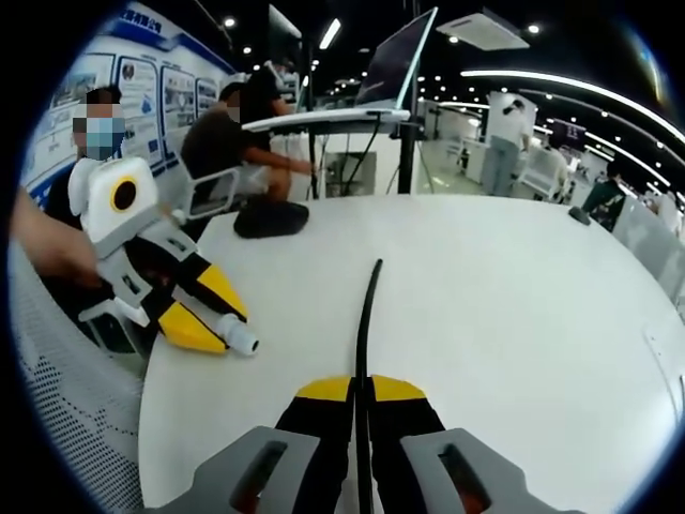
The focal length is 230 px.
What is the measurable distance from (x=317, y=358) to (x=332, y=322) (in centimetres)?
3.2

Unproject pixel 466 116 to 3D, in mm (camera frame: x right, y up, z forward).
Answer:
(2595, 3379, 3812)

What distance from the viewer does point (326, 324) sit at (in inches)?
6.32

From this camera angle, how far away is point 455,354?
5.39 inches

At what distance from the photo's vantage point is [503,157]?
227.3cm

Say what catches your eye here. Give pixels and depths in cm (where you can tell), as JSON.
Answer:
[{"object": "cable", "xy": [367, 311]}, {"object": "gland", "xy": [244, 343], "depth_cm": 12.5}]

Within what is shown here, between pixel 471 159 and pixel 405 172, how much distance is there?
355.0 centimetres

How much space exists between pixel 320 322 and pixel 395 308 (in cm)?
5.9

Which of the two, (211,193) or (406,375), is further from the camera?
(211,193)

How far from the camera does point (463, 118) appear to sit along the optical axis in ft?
12.67

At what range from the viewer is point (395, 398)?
0.252 ft

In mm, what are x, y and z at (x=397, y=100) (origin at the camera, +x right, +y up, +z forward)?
(74, 266, 288)

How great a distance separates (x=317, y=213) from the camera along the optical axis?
315mm

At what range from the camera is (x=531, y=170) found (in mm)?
1979

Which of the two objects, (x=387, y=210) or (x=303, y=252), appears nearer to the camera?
(x=303, y=252)

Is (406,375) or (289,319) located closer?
(406,375)

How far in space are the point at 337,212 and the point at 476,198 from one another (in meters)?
0.31

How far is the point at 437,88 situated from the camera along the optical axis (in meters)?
3.86
